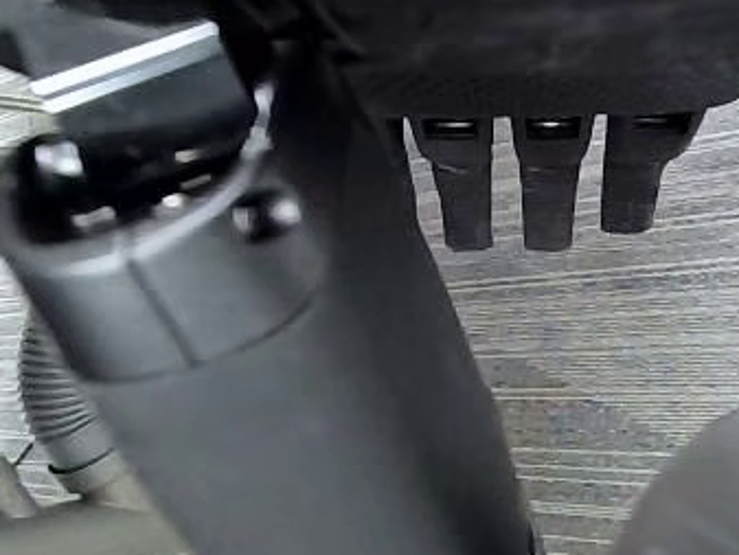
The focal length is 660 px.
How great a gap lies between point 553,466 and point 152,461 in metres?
0.625

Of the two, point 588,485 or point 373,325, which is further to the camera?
point 588,485

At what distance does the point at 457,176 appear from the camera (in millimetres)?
138

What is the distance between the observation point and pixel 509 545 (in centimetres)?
7.2

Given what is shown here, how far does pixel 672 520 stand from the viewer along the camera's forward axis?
12.4 cm

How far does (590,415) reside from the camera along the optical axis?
1.985 ft

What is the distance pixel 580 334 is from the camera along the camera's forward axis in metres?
0.619

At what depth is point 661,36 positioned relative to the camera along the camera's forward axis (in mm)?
57

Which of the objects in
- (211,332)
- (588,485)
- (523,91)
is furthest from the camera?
(588,485)

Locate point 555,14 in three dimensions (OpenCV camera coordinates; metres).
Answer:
(0.015, -0.022, 0.053)

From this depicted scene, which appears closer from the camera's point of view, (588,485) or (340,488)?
(340,488)

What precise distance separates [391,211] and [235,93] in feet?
0.052

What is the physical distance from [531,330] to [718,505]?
53.6 cm

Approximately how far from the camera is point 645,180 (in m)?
0.135

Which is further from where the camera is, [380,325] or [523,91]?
[523,91]

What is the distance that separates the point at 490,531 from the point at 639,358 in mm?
566

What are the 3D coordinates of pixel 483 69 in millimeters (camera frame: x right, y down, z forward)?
(12, -22, 69)

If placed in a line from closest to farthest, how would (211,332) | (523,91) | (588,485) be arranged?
(211,332) → (523,91) → (588,485)

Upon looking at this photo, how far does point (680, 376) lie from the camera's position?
1.824 feet

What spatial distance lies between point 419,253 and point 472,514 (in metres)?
0.028

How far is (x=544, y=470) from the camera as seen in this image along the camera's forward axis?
2.068 feet

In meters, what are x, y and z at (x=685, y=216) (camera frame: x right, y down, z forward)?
(0.286, -0.057, 0.564)
